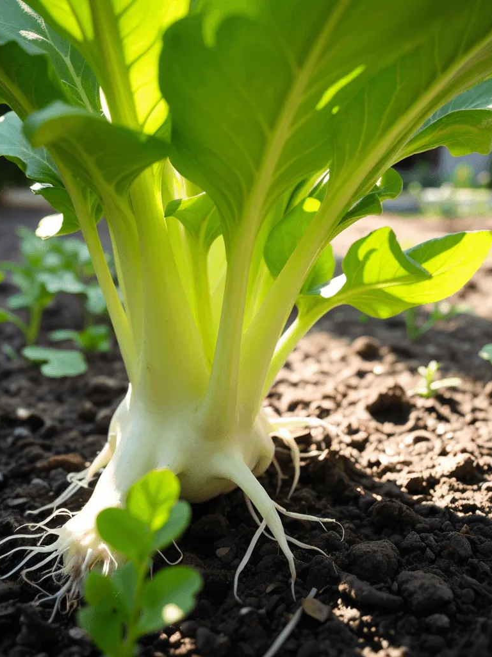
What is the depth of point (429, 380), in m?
0.68
